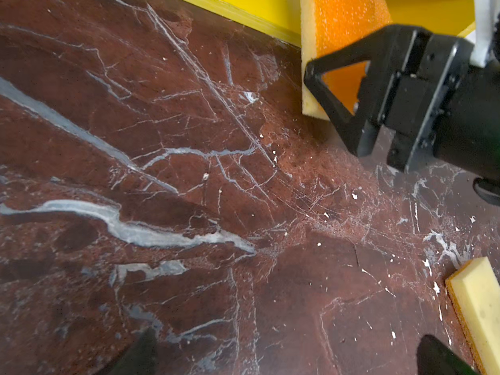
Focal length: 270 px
Query: What is the depth gap between the gripper fingertips and the pale yellow sponge near column 493, row 336, along the approach direction only? Answer in a sentence.
Result: Moving straight along its axis, the tool tip reaches the level of the pale yellow sponge near column 493, row 336 after 11.6cm.
Query: How deep is the skewed orange-topped sponge near column 344, row 11 relative to the fingertips, in the gripper's pointing direction? Answer in a sentence.
Result: The forward offset of the skewed orange-topped sponge near column 344, row 11 from the gripper's fingertips along the tool axis is 19.3cm.
Query: Check the wrist cam and decide if the hand goes up or down to aim at the skewed orange-topped sponge near column 344, row 11. Answer in a sentence.
Result: In my own camera frame, to point at the skewed orange-topped sponge near column 344, row 11 I have to go up.
Query: Operator check: the skewed orange-topped sponge near column 344, row 11 left or right of TCP? Answer in a sentence.
Result: To grasp the skewed orange-topped sponge near column 344, row 11, the jaws have to slide right.
Query: L/R offset to the pale yellow sponge near column 493, row 336 from the tips? Answer in a sentence.
Result: The horizontal offset in the image from the tool tip to the pale yellow sponge near column 493, row 336 is 20.8cm to the right.
